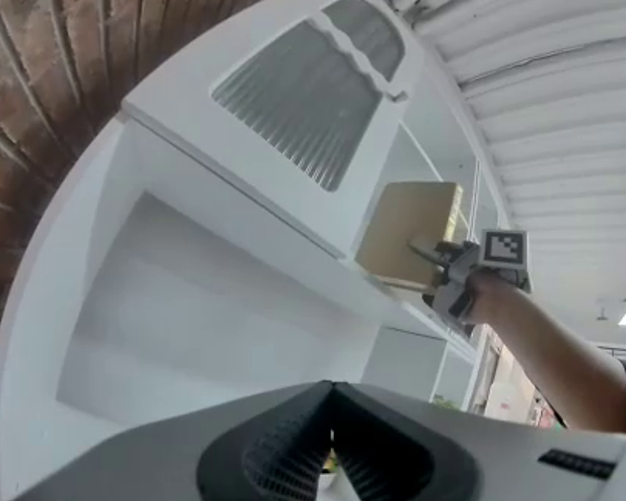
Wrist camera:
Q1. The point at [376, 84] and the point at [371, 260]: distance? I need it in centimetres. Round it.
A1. 32

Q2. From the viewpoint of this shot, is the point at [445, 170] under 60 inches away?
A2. Yes.

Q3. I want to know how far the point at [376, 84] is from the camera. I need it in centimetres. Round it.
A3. 36

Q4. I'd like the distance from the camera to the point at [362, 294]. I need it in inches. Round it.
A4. 17

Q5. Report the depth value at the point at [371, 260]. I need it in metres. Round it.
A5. 0.44

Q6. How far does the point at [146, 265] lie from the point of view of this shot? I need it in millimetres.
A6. 406

